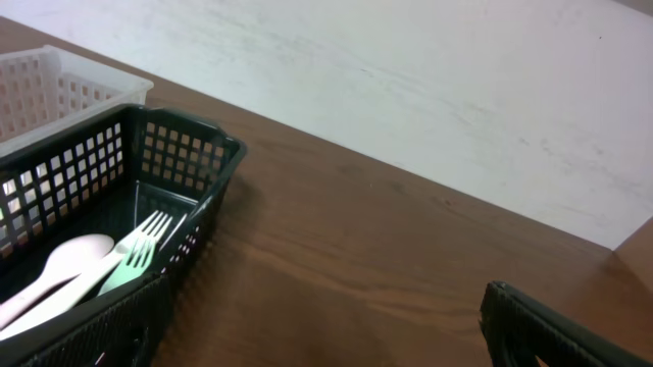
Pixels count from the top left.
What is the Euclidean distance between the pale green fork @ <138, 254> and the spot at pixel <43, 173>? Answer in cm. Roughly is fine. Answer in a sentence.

Going straight from the pale green fork @ <138, 254> to the spot at pixel <43, 173> covers 9 cm.

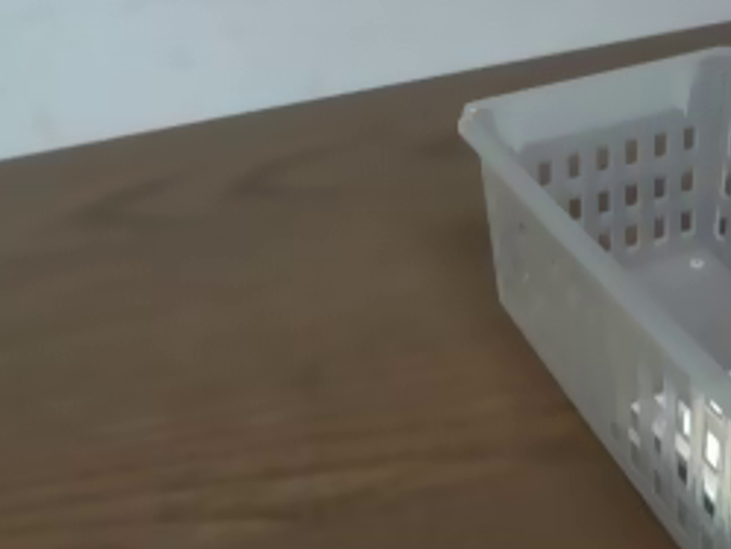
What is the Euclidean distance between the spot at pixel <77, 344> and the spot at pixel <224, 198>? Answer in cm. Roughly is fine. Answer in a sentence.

Going straight from the spot at pixel <77, 344> to the spot at pixel <224, 198> covers 13 cm.

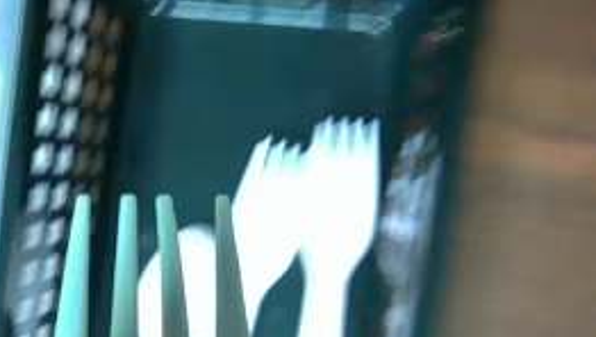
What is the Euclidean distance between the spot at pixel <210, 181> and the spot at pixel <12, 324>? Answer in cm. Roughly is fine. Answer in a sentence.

Going straight from the spot at pixel <210, 181> to the spot at pixel <12, 324> covers 10 cm.

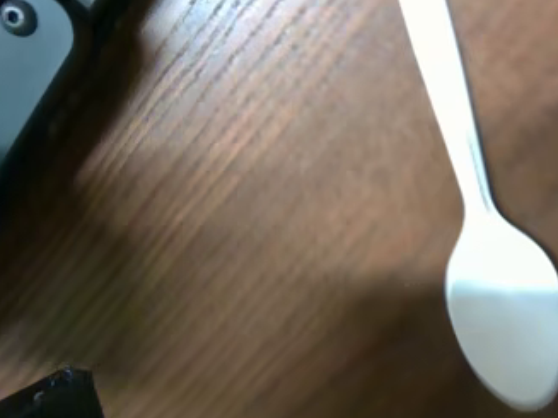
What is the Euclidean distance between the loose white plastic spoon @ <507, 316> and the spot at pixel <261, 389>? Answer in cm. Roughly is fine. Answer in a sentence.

Going straight from the loose white plastic spoon @ <507, 316> to the spot at pixel <261, 389> covers 9 cm.

